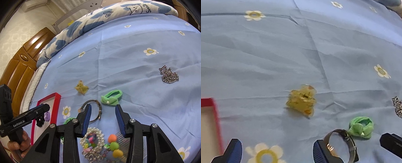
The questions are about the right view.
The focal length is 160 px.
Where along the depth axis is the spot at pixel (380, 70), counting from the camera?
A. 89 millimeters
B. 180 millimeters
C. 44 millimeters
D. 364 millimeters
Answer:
D
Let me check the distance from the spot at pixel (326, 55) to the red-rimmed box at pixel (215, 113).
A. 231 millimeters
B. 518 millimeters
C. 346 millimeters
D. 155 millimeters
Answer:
A
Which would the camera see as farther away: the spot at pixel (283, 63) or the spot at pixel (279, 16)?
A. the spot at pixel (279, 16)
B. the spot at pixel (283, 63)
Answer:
A
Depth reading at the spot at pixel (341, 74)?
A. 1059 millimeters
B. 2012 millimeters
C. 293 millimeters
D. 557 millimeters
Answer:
C
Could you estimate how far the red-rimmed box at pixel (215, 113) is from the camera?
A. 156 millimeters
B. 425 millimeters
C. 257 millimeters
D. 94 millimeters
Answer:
A
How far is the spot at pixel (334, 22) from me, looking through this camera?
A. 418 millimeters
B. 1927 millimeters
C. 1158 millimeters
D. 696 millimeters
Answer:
A
